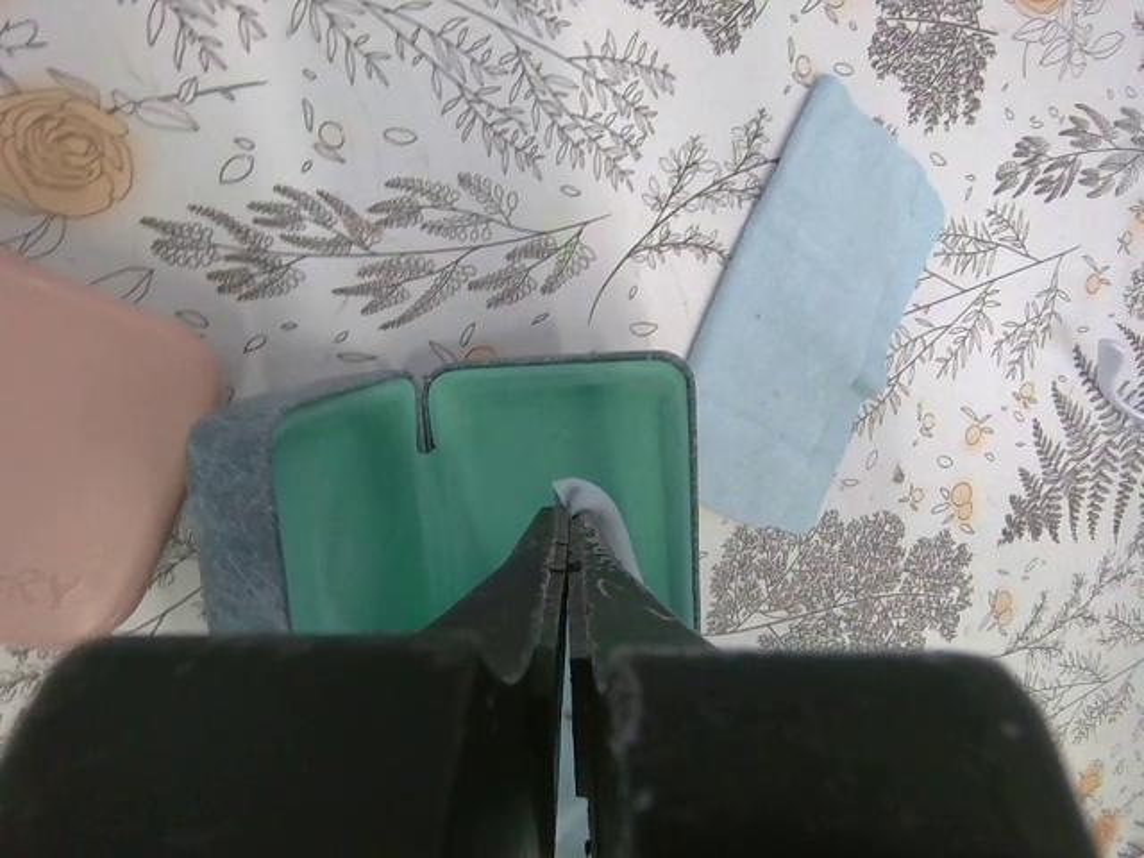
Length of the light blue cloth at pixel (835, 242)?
Somewhere around 14.0 cm.
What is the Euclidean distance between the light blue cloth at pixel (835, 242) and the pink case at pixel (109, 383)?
They're about 21.0 cm apart.
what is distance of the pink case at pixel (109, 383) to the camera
The depth is 13.2 cm.
